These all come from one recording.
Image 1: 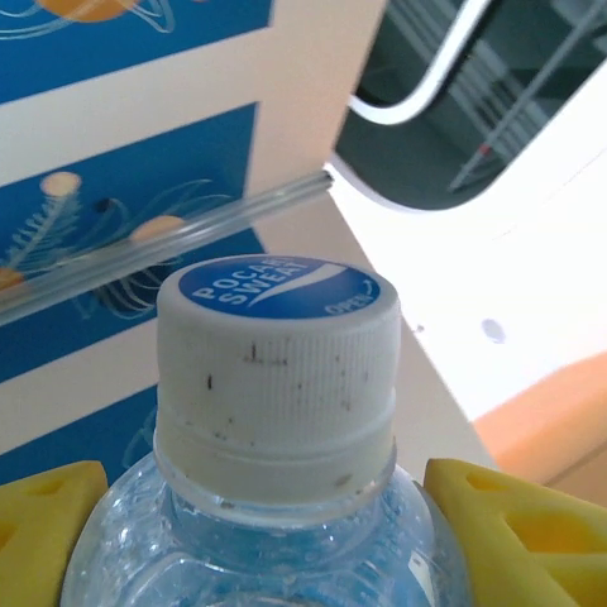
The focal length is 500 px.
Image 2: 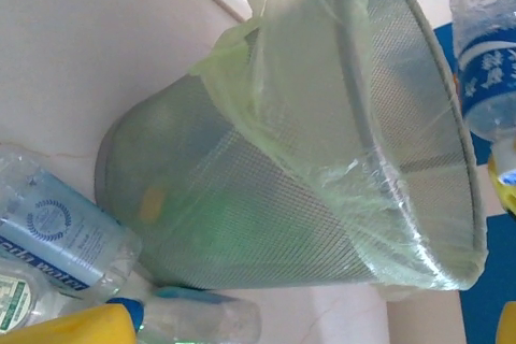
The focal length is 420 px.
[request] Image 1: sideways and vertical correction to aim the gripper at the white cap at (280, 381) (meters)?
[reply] 0.00 metres to the right and 0.03 metres up.
